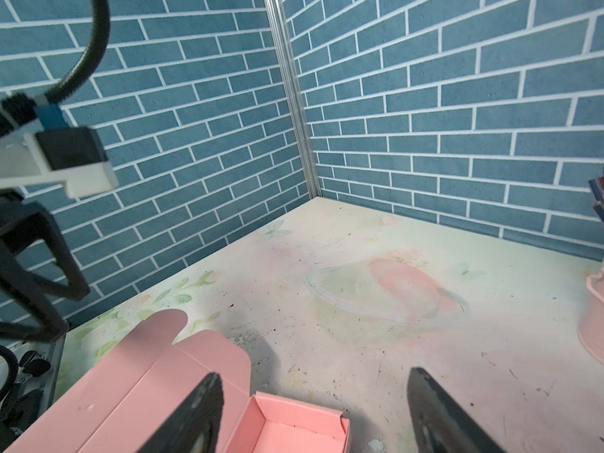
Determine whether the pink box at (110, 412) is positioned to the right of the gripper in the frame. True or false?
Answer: false
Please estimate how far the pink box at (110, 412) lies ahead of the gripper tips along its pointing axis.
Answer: 7.4 cm
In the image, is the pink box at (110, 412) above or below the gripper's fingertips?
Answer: below
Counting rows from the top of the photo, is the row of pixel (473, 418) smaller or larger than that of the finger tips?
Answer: larger
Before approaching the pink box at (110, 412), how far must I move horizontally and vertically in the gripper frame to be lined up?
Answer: 17.4 cm left and 14.0 cm down
